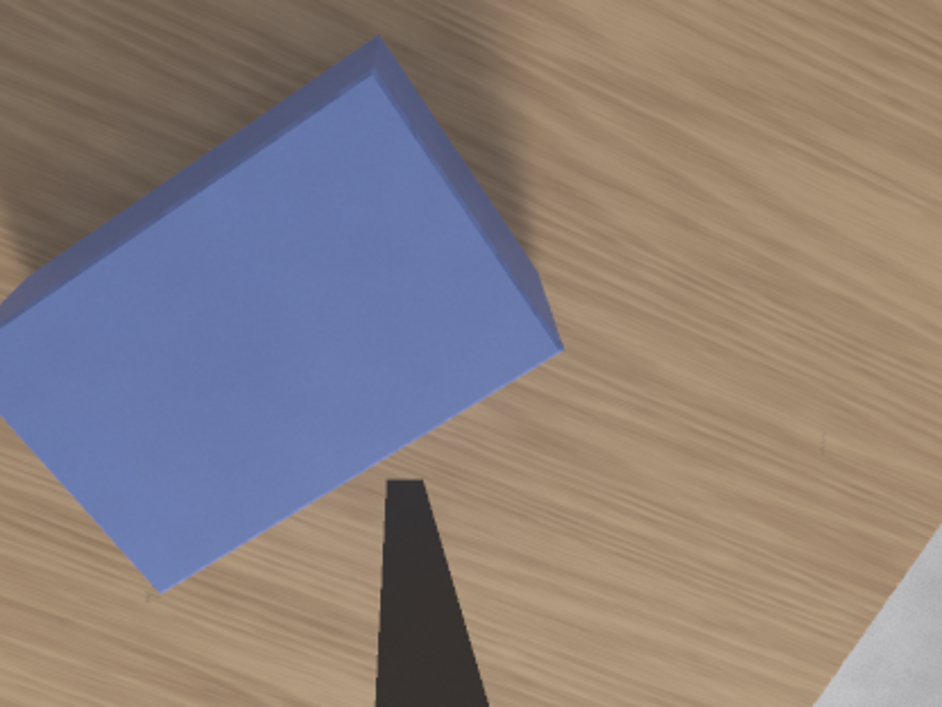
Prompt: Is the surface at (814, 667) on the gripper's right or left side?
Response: Right, that's it.

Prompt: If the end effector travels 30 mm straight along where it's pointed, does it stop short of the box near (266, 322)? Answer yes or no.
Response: Yes.

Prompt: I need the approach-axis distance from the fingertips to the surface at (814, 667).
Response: The surface at (814, 667) is 103 mm ahead.

